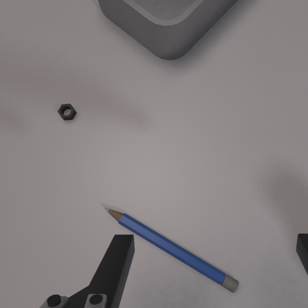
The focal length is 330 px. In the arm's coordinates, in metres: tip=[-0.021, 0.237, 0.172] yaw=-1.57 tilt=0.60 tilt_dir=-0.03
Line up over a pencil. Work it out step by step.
Pencil: pixel (175, 250)
Going straight down, the gripper lands at: (204, 243)
Offset right in the picture ≈ -0.024 m
Offset up in the picture ≈ -0.006 m
Picture right, in the arm's axes = (cos(yaw), sin(yaw)) = (cos(-1.57), sin(-1.57)) = (0.001, -1.000)
Picture up, in the arm's axes = (-sin(yaw), cos(yaw)) = (1.000, 0.001)
Move = offset right * picture right + offset up * picture up = -0.024 * (0.001, -1.000) + (-0.006) * (1.000, 0.001) = (-0.006, 0.024) m
New position = tip + move = (-0.021, 0.237) + (-0.006, 0.024) = (-0.027, 0.261) m
Distance to move = sqrt((-0.006)^2 + 0.024^2) = 0.025 m
Already lined up (within 0.02 m)? 0.025 >= 0.02, so no
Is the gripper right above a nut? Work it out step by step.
Nut: pixel (64, 108)
Going straight down, the gripper lands at: (204, 243)
Offset right in the picture ≈ -0.125 m
Offset up in the picture ≈ 0.116 m
Picture right, in the arm's axes = (cos(yaw), sin(yaw)) = (cos(-1.57), sin(-1.57)) = (0.001, -1.000)
Picture up, in the arm's axes = (-sin(yaw), cos(yaw)) = (1.000, 0.001)
Move = offset right * picture right + offset up * picture up = -0.125 * (0.001, -1.000) + 0.116 * (1.000, 0.001) = (0.116, 0.125) m
New position = tip + move = (-0.021, 0.237) + (0.116, 0.125) = (0.095, 0.362) m
Distance to move = sqrt(0.116^2 + 0.125^2) = 0.171 m
Lined up (within 0.02 m)? 0.171 >= 0.02, so no
